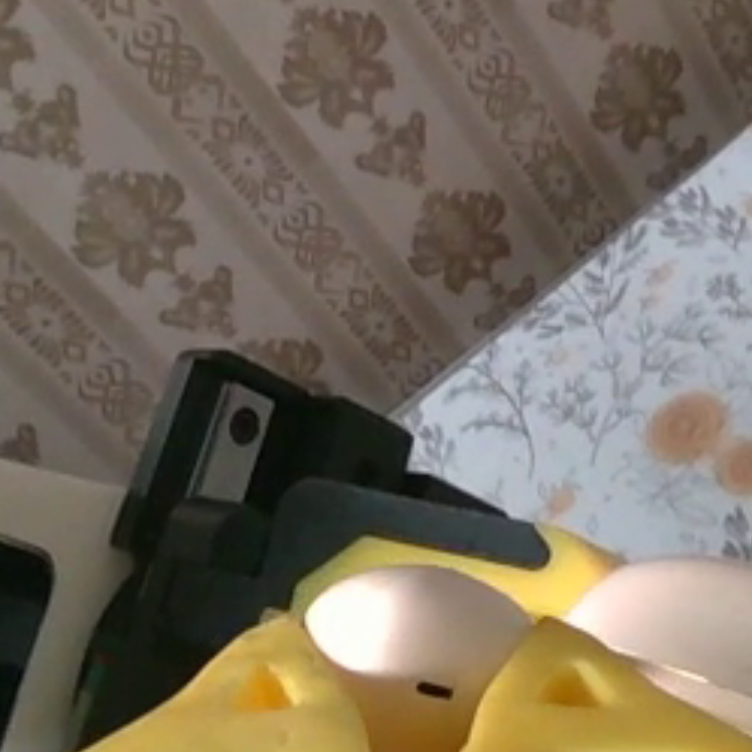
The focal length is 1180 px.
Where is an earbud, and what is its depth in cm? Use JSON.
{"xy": [412, 638], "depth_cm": 8.3}
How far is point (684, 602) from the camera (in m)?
0.112
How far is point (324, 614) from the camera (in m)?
0.086
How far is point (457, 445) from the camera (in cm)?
61.4
